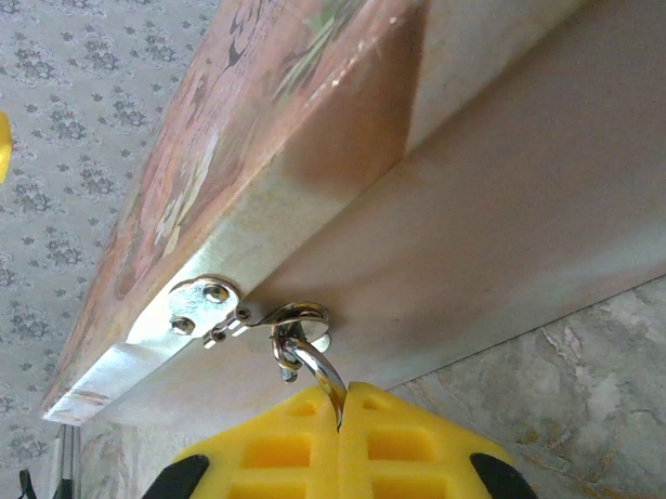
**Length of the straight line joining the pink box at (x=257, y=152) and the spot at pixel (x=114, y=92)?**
A string stretched from the pink box at (x=257, y=152) to the spot at pixel (x=114, y=92) would measure 69.5 cm.

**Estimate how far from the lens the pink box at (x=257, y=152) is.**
From the lens, the pink box at (x=257, y=152) is about 6.2 cm away.

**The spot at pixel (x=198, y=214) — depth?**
From the lens, the spot at pixel (x=198, y=214) is about 7.7 cm away.

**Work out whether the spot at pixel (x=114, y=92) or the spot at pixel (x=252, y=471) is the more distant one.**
As for the spot at pixel (x=114, y=92) and the spot at pixel (x=252, y=471), the farther away is the spot at pixel (x=114, y=92).

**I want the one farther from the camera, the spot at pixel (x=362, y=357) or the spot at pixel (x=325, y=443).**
Ranking the spot at pixel (x=362, y=357) and the spot at pixel (x=325, y=443) by depth, the farther comes out as the spot at pixel (x=362, y=357).

